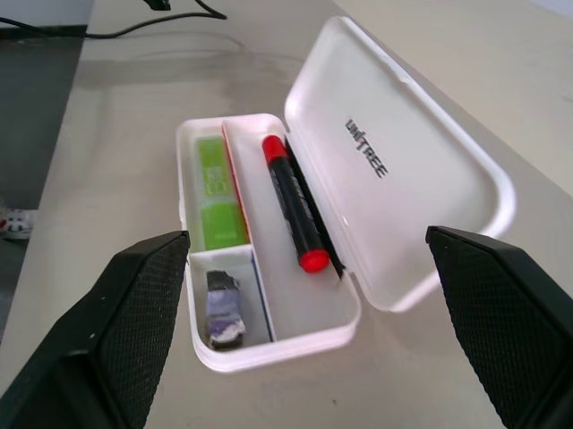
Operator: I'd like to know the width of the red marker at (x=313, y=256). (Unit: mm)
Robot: 17mm
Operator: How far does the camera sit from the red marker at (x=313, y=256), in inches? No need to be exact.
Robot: 8in
